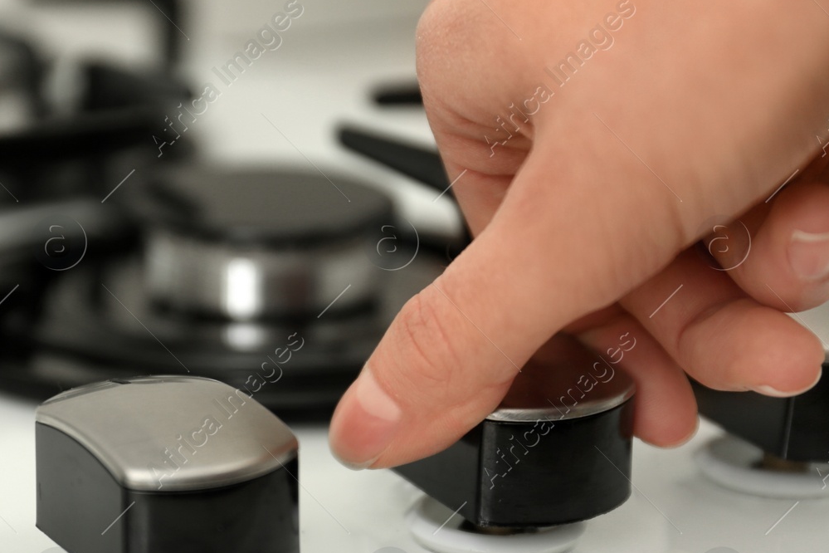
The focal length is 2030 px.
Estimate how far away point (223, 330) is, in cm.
42.7
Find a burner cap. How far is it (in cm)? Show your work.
Position in the image: (262, 207)
Opposite edges: (135, 201), (390, 212)
Span in the image = sqrt((390 - 135)**2 + (212 - 201)**2) = 255 px
Real span ~ 5.5 cm
Depth = focal length * real span / span in the image = 2030 * 5.5 / 255 = 43.8 cm
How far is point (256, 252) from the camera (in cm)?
42.2
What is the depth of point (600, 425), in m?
0.349
